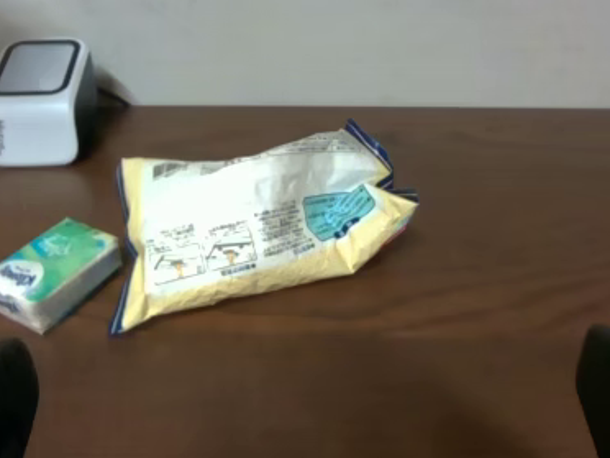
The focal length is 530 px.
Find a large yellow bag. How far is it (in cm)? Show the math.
Position in the image: (266, 222)
Endpoints: (129, 244), (392, 176)
Apparent span = sqrt((392 - 129)^2 + (244 - 176)^2) = 272 px
Actual span ≈ 17.8 cm
Depth = focal length * actual span / apparent span = 530 * 17.8 / 272 = 34.7 cm
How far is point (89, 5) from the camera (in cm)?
55.1
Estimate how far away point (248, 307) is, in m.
0.334
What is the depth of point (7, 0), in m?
0.549
